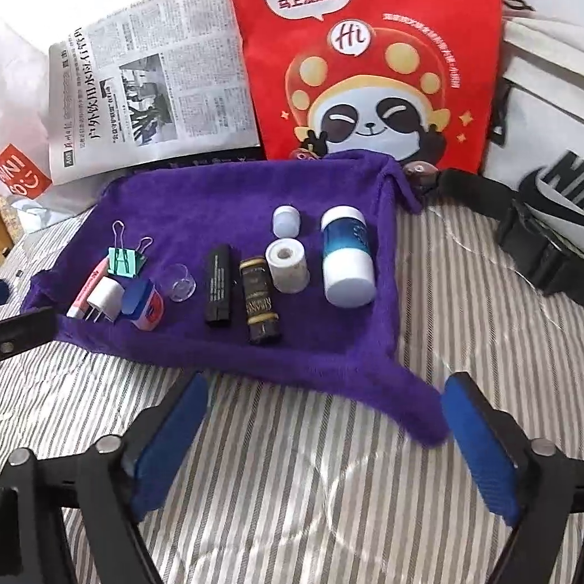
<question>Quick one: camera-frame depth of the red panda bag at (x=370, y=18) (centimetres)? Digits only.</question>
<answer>22</answer>
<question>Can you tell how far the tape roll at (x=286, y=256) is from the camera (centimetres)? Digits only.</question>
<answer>26</answer>
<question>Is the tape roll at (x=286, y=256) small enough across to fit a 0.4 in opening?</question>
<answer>no</answer>
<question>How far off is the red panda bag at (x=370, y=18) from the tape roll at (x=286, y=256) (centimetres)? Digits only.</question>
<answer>21</answer>
